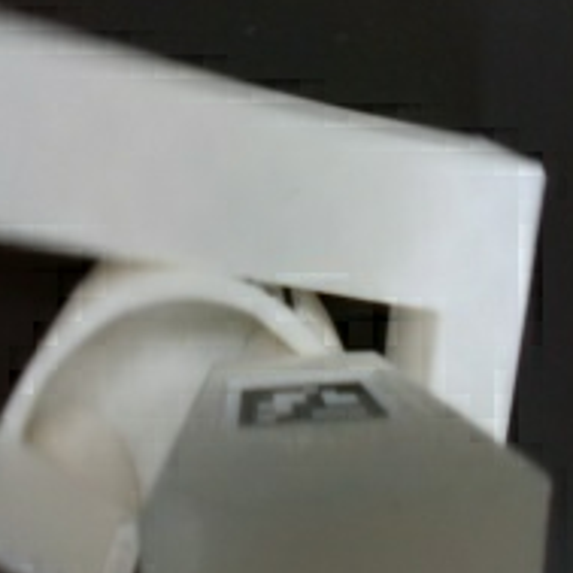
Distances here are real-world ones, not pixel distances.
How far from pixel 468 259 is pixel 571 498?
8.1cm

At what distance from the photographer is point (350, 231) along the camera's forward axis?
0.100 meters

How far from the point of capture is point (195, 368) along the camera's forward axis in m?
0.121

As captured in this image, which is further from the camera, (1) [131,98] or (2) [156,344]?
(2) [156,344]

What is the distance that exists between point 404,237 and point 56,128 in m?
0.070

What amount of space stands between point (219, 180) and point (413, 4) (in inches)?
2.37

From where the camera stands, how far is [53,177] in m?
0.092

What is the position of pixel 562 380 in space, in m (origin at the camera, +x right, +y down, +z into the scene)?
(0.083, 0.016, 0.145)

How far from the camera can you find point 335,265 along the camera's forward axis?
3.97 inches

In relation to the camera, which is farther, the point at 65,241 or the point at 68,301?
the point at 68,301

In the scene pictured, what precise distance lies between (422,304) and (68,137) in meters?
0.075

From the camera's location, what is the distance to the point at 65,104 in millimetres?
90

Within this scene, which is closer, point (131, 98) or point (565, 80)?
point (131, 98)

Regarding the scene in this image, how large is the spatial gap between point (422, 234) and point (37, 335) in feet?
0.325

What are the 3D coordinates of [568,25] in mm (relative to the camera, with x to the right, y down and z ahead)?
(74, -39, 128)

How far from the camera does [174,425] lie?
0.124 metres

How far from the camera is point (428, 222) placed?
10.2 cm

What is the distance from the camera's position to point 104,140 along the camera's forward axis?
9.2 cm

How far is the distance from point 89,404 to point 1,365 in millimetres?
29

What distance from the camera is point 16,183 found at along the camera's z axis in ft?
0.299

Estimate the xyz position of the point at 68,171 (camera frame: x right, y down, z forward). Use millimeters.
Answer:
(-42, -12, 92)
